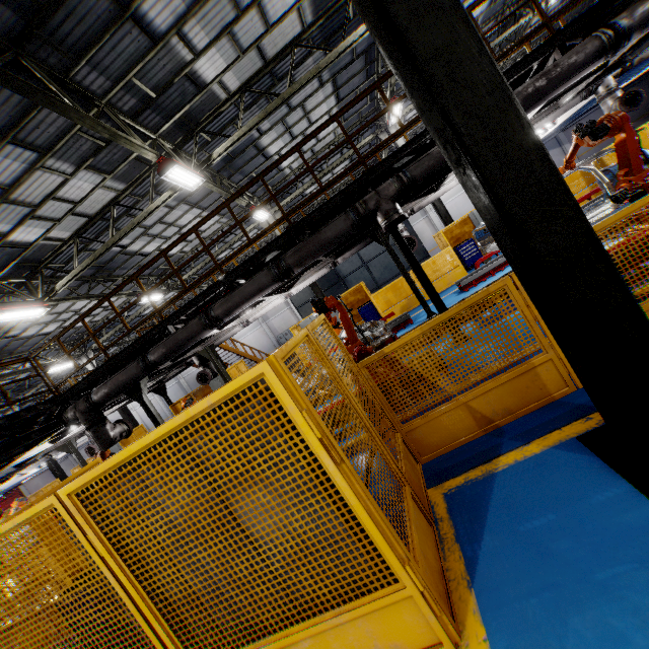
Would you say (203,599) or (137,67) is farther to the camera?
(137,67)

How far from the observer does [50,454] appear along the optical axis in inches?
579

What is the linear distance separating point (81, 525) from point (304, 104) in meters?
14.3

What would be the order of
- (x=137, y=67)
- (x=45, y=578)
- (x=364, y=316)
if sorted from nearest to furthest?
1. (x=45, y=578)
2. (x=137, y=67)
3. (x=364, y=316)

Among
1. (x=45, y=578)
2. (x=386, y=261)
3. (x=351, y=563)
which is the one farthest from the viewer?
(x=386, y=261)

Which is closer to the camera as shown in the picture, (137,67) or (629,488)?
(629,488)

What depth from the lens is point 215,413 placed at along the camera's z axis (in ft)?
7.34

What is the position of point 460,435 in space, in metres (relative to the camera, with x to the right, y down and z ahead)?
(1.65, 1.34, 3.93)

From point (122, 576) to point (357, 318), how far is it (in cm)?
1507

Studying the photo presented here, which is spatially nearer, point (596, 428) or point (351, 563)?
point (351, 563)

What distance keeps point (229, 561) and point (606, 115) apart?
8229 millimetres

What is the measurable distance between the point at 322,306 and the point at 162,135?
7.72 metres

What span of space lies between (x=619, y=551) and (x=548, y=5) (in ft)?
65.8

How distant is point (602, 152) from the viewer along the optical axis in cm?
729

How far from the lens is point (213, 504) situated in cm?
224

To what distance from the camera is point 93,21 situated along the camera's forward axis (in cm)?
614

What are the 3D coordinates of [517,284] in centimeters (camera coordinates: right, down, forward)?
(211, -44, 354)

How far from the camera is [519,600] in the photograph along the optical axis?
7.02 ft

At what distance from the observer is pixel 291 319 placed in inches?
1353

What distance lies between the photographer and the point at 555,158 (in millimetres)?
28375

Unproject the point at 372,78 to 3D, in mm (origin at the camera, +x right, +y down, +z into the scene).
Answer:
(2031, -10367, 13680)

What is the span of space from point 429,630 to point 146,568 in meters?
2.05

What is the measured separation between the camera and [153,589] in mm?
2580
